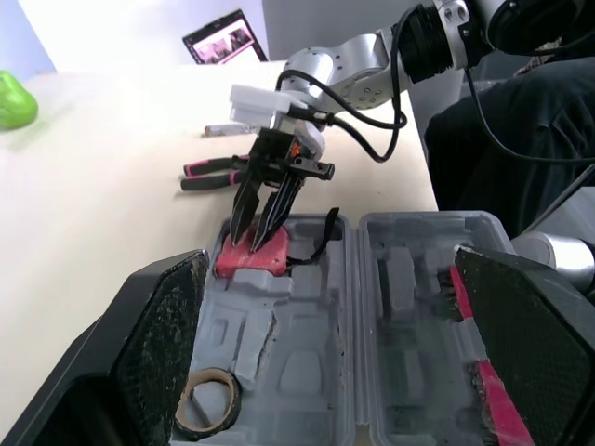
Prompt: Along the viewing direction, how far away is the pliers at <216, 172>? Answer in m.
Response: Depth: 0.433 meters.

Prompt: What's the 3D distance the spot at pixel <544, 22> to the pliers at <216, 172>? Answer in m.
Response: 0.332 meters

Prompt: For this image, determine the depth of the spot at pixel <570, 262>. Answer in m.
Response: 0.356 meters.

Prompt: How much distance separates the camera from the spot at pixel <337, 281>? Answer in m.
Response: Looks like 0.267 meters.

